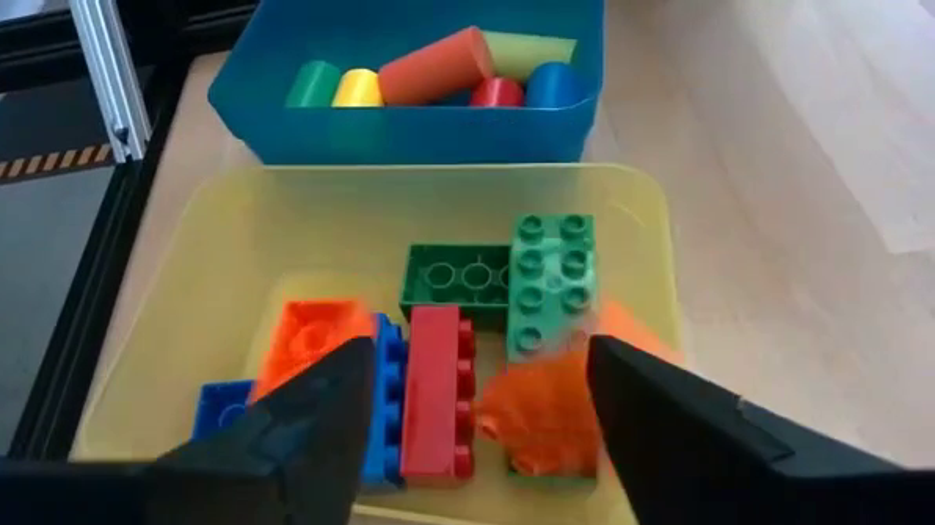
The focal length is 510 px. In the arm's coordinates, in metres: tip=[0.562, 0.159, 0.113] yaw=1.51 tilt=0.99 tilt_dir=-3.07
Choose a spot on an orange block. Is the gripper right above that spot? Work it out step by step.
Orange block: pixel (549, 416)
Going straight down, the gripper lands at: (515, 486)
Gap right in the picture ~ 0.014 m
Gap up in the picture ~ 0.012 m
Picture right, in the arm's axes = (cos(yaw), sin(yaw)) = (cos(1.51), sin(1.51)) = (0.061, 0.998)
Picture up, in the arm's axes = (-sin(yaw), cos(yaw)) = (-0.998, 0.061)
Move = gap right * picture right + gap up * picture up = 0.014 * (0.061, 0.998) + 0.012 * (-0.998, 0.061) = (-0.011, 0.015) m
Goal = tip + move = (0.562, 0.159) + (-0.011, 0.015) = (0.551, 0.174) m
Length of the move = sqrt((-0.011)**2 + 0.015**2) = 0.019 m
Lined up (within 0.02 m)? 0.019 < 0.02, so yes
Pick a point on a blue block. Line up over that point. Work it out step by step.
Blue block: pixel (386, 391)
Going straight down, the gripper lands at: (515, 486)
Gap right in the picture ~ -0.042 m
Gap up in the picture ~ 0.027 m
Picture right, in the arm's axes = (cos(yaw), sin(yaw)) = (cos(1.51), sin(1.51)) = (0.061, 0.998)
Picture up, in the arm's axes = (-sin(yaw), cos(yaw)) = (-0.998, 0.061)
Move = gap right * picture right + gap up * picture up = -0.042 * (0.061, 0.998) + 0.027 * (-0.998, 0.061) = (-0.030, -0.040) m
Goal = tip + move = (0.562, 0.159) + (-0.030, -0.040) = (0.532, 0.119) m
Length of the move = sqrt((-0.030)**2 + (-0.040)**2) = 0.050 m
Already lined up (within 0.02 m)? 0.050 >= 0.02, so no
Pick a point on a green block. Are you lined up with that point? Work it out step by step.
Green block: pixel (549, 282)
Going straight down, the gripper lands at: (515, 486)
Gap right in the picture ~ 0.020 m
Gap up in the picture ~ 0.058 m
Picture right, in the arm's axes = (cos(yaw), sin(yaw)) = (cos(1.51), sin(1.51)) = (0.061, 0.998)
Picture up, in the arm's axes = (-sin(yaw), cos(yaw)) = (-0.998, 0.061)
Move = gap right * picture right + gap up * picture up = 0.020 * (0.061, 0.998) + 0.058 * (-0.998, 0.061) = (-0.057, 0.023) m
Goal = tip + move = (0.562, 0.159) + (-0.057, 0.023) = (0.505, 0.182) m
Length of the move = sqrt((-0.057)**2 + 0.023**2) = 0.061 m
Lined up (within 0.02 m)? 0.061 >= 0.02, so no
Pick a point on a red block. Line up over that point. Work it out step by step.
Red block: pixel (433, 391)
Going straight down, the gripper lands at: (515, 486)
Gap right in the picture ~ -0.025 m
Gap up in the picture ~ 0.025 m
Picture right, in the arm's axes = (cos(yaw), sin(yaw)) = (cos(1.51), sin(1.51)) = (0.061, 0.998)
Picture up, in the arm's axes = (-sin(yaw), cos(yaw)) = (-0.998, 0.061)
Move = gap right * picture right + gap up * picture up = -0.025 * (0.061, 0.998) + 0.025 * (-0.998, 0.061) = (-0.026, -0.023) m
Goal = tip + move = (0.562, 0.159) + (-0.026, -0.023) = (0.536, 0.136) m
Length of the move = sqrt((-0.026)**2 + (-0.023)**2) = 0.035 m
Already lined up (within 0.02 m)? 0.035 >= 0.02, so no
